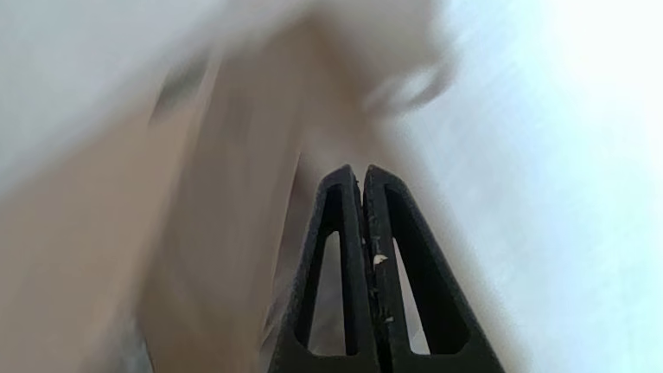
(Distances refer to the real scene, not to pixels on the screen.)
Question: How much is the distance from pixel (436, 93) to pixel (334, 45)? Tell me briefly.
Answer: They're about 0.071 m apart.

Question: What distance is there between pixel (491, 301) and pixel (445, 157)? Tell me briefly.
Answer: Close to 0.115 m.

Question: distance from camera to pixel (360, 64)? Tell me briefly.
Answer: Looks like 0.359 m.

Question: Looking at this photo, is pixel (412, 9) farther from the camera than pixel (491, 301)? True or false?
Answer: false

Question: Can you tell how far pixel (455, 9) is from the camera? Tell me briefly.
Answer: Approximately 0.337 m.

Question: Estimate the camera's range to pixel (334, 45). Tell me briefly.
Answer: Roughly 0.360 m from the viewpoint.

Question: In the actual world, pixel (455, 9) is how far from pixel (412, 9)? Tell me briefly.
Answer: Around 0.026 m.

